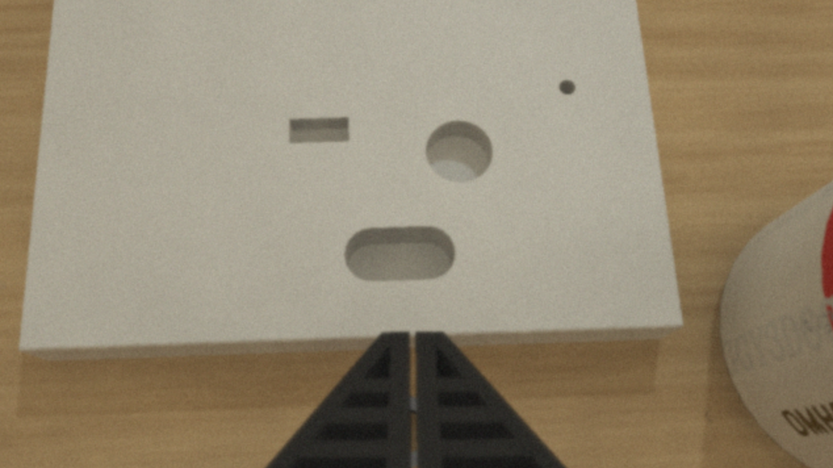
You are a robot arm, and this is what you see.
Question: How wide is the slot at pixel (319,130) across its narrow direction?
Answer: 0.007 metres

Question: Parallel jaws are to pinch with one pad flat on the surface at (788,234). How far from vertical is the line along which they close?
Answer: 90°

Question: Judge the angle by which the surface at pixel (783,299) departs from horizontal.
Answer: 90°

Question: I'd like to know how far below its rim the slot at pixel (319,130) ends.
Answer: 0.006 metres

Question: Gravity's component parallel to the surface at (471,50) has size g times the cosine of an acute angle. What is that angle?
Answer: 90°

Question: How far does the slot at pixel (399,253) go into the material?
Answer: 0.014 metres

